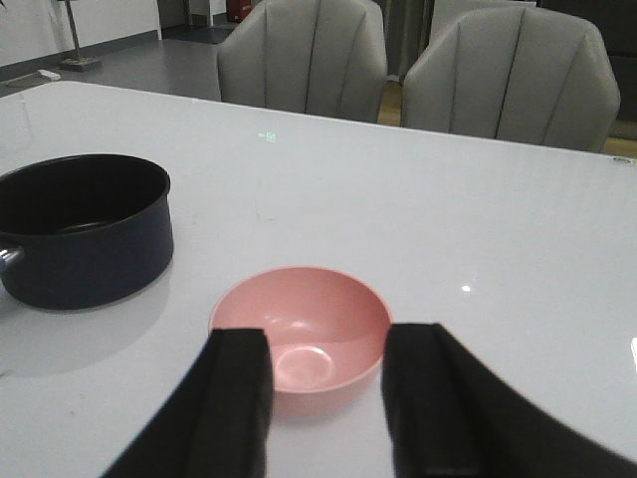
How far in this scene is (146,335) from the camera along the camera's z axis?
0.424m

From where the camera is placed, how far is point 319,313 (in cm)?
41.8

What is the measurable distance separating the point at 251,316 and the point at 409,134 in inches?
22.35

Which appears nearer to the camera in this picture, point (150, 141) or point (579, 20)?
point (150, 141)

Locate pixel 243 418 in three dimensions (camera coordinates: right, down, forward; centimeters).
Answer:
(-1.3, 3.5, 9.0)

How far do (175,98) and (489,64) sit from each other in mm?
758

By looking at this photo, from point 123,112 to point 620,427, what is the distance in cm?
88.5

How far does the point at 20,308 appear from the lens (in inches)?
17.61

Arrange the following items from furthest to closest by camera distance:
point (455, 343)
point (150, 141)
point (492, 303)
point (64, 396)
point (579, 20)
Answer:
point (579, 20)
point (150, 141)
point (492, 303)
point (64, 396)
point (455, 343)

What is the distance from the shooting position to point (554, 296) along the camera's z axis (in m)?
0.488

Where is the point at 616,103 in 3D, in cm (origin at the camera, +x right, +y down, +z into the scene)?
(64.3, -26.6, 105.6)

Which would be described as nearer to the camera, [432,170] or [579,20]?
[432,170]

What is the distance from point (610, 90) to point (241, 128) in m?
0.799

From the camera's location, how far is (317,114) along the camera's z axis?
143.1 centimetres

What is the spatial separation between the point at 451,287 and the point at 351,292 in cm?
13.8

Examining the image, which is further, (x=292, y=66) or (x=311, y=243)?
(x=292, y=66)

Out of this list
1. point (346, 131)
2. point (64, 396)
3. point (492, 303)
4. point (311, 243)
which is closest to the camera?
point (64, 396)

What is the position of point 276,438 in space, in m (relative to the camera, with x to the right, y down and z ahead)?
(-0.027, 0.146, 0.341)

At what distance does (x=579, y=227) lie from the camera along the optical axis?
0.605 meters

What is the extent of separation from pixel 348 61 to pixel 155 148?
2.359 feet

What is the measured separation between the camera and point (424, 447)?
0.258 ft

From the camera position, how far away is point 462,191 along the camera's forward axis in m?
0.680

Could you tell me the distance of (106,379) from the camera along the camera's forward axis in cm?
38.1
